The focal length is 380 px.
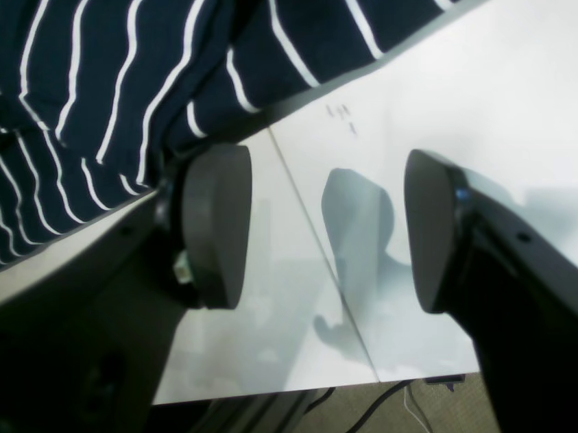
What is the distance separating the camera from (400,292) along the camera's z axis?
158 mm

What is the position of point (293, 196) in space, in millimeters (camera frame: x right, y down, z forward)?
(3, -9, 170)

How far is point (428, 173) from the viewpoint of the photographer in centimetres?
9.5

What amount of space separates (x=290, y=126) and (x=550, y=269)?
11.9 centimetres

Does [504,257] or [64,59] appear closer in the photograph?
[504,257]

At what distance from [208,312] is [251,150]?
9.9 cm

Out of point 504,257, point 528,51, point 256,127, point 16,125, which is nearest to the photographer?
point 504,257

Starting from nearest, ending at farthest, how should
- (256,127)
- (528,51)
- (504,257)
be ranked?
(504,257) < (528,51) < (256,127)

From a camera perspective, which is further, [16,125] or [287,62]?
[16,125]

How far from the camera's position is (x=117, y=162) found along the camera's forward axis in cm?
19.6

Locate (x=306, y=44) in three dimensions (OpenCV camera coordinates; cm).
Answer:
(0.6, -5.9, 12.8)

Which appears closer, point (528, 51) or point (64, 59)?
point (528, 51)

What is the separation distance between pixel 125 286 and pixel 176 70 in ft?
0.364

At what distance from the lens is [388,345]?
0.548 ft

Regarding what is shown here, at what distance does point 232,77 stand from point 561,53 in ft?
0.373

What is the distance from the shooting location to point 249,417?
1.177 ft

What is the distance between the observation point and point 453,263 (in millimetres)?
82

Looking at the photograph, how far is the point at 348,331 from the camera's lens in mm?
175

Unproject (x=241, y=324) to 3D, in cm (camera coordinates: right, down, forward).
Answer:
(-2.5, 5.8, 20.8)

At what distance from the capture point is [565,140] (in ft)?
0.378

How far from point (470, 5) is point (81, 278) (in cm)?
13.5

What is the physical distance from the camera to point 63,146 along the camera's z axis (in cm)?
22.4
